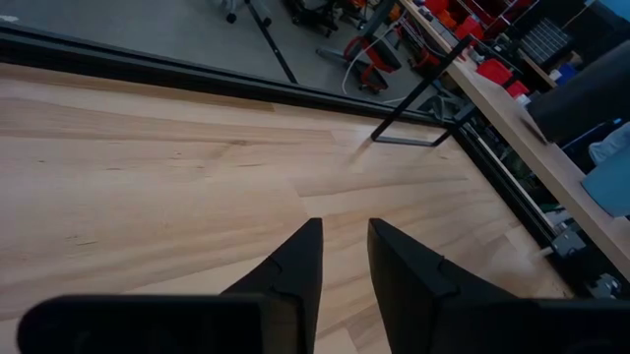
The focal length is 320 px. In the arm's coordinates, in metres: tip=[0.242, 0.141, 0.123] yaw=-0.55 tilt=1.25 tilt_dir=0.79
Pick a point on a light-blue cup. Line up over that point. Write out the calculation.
Light-blue cup: at (606, 181)
Going straight down, the gripper lands at: (200, 353)
Gap right in the picture ≈ 0.343 m
Gap up in the picture ≈ 0.192 m
Picture right, in the arm's axes = (cos(yaw), sin(yaw)) = (cos(-0.55), sin(-0.55)) = (0.853, -0.523)
Picture up, in the arm's axes = (-sin(yaw), cos(yaw)) = (0.523, 0.853)
Move = gap right × picture right + gap up × picture up = 0.343 × (0.853, -0.523) + 0.192 × (0.523, 0.853) = (0.393, -0.016) m
Target = tip + move = (0.242, 0.141) + (0.393, -0.016) = (0.635, 0.125) m
Length of the move = √(0.393² + (-0.016)²) = 0.393 m
Already lined up (within 0.02 m)? 0.393 ≥ 0.02, so no
